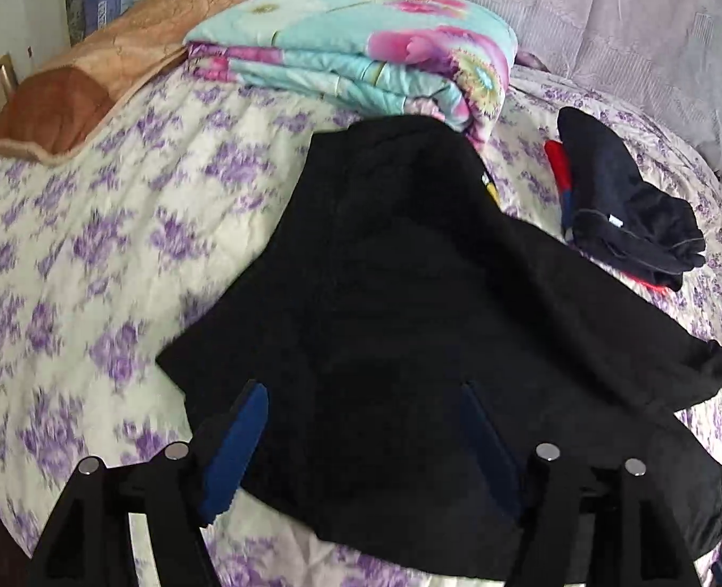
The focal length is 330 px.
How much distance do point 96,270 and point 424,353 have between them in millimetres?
266

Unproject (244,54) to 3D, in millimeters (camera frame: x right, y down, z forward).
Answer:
(-155, -320, 332)

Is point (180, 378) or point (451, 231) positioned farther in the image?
point (451, 231)

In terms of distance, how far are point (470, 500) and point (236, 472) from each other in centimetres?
16.3

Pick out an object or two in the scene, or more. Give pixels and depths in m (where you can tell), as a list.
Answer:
- folded turquoise floral quilt (366, 54): 0.296 m
- brown blanket (89, 81)
- floral purple sheet (73, 273)

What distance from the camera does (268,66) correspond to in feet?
1.102

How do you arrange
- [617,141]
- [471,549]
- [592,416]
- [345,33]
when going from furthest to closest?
[617,141], [345,33], [592,416], [471,549]

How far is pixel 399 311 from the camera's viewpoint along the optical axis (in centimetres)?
21.9

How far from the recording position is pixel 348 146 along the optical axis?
26.4cm

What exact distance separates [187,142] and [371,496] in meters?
0.357

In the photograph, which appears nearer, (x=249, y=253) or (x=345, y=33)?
(x=249, y=253)

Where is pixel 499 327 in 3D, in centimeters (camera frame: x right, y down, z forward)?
(10.5, 2.5, 23.3)

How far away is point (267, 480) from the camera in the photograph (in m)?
0.156

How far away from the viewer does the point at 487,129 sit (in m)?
0.313

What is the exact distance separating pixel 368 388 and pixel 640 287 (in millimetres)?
400

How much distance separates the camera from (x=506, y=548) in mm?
155

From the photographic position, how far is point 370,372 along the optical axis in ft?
0.649

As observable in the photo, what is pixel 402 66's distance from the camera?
30.4cm
